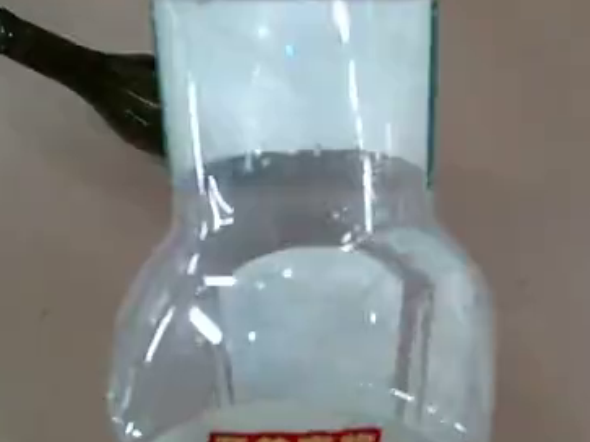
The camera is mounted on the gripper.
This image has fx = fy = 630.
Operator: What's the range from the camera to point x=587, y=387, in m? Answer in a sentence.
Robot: Looking through the camera, point x=587, y=387 is about 0.510m away.
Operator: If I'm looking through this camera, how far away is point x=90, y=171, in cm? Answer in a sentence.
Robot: The camera is separated from point x=90, y=171 by 76.7cm.
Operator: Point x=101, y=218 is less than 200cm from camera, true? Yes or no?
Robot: Yes.
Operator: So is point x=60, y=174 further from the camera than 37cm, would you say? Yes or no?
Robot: Yes.
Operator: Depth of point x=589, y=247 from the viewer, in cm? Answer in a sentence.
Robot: Point x=589, y=247 lies at roughly 52.5cm from the camera.
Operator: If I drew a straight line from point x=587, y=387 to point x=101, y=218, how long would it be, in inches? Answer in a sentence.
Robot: The Euclidean distance from point x=587, y=387 to point x=101, y=218 measures 21.6in.
